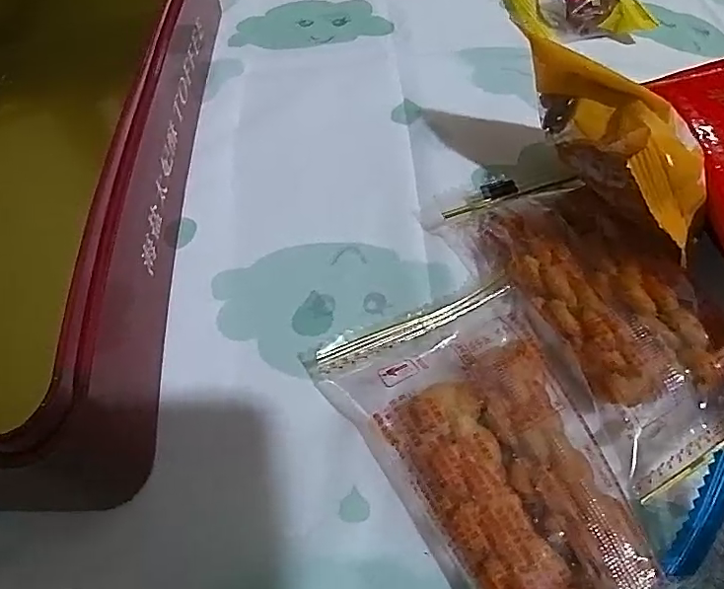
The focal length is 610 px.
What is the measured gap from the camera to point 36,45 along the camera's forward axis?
0.851 feet

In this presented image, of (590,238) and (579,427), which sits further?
(590,238)

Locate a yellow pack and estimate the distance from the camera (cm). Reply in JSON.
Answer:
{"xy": [622, 138], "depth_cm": 13.9}

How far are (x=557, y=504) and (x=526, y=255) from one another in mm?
71

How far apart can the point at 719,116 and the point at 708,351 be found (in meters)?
0.07

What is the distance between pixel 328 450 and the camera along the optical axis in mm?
148

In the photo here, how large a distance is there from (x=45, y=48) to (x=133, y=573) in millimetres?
254

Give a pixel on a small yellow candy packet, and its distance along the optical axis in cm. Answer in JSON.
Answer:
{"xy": [583, 10], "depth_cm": 23.3}

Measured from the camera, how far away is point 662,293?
0.479ft

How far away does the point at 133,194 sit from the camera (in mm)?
144

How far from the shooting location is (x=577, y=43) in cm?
24.3

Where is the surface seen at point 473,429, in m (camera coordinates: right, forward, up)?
(0.026, 0.135, -0.030)

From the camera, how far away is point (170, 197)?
18.0cm

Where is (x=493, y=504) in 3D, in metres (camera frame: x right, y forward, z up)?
(0.029, 0.126, -0.046)

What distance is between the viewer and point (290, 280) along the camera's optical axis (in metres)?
0.18

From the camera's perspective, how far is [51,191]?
0.20m

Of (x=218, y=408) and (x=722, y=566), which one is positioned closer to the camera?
(x=722, y=566)

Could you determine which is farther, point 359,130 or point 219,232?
point 359,130

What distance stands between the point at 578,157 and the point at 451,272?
1.98 inches
